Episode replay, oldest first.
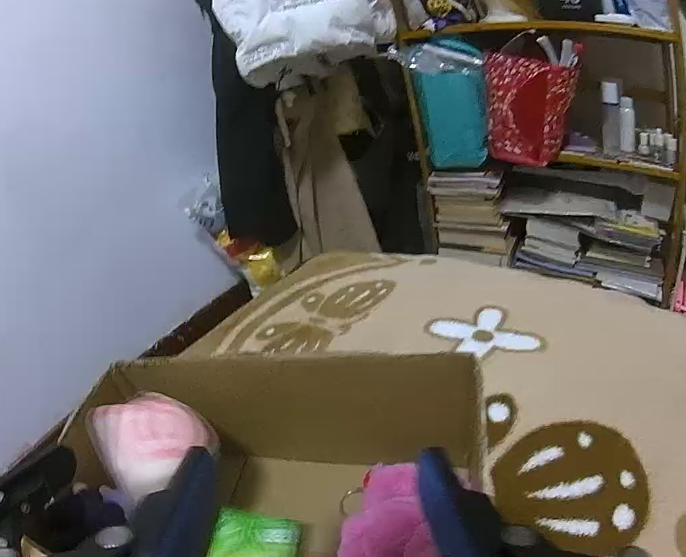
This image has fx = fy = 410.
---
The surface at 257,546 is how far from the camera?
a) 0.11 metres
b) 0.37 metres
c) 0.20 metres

c

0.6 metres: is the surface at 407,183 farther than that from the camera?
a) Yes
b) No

a

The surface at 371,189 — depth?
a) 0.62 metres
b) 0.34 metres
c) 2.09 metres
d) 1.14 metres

d

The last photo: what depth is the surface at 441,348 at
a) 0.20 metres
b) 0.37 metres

b

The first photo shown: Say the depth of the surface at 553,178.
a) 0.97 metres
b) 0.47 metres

a

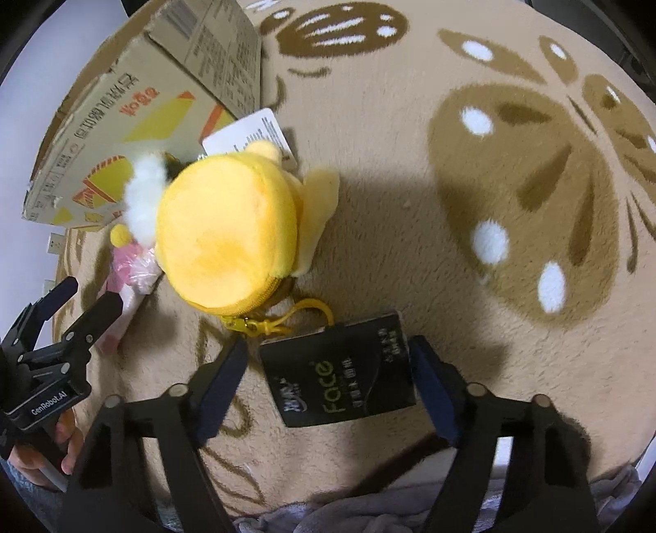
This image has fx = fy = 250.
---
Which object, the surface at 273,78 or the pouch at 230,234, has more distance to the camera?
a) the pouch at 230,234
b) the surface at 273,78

b

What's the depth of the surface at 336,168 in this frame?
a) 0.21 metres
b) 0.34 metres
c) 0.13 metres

c

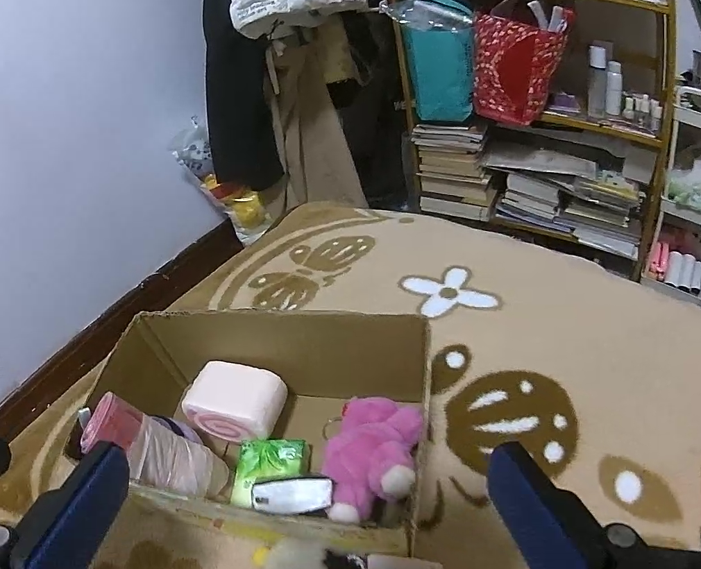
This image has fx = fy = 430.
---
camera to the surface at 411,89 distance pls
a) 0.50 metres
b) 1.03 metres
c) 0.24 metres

b

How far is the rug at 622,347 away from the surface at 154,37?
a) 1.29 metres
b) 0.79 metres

a

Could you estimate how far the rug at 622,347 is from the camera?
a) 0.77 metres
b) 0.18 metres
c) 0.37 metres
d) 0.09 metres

c

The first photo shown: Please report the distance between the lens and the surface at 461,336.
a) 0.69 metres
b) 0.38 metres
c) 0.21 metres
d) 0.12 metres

b

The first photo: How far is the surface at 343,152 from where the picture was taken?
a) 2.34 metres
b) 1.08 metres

b

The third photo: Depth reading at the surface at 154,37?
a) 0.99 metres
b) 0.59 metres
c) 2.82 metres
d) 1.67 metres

a

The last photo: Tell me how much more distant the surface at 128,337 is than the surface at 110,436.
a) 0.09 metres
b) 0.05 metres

a

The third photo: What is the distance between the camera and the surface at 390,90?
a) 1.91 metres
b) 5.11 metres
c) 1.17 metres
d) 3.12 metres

c

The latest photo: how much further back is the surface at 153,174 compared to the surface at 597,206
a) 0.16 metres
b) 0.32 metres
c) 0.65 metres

a

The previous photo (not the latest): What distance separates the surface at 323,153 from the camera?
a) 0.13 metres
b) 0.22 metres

a

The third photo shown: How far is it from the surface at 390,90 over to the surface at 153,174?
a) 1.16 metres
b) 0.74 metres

b

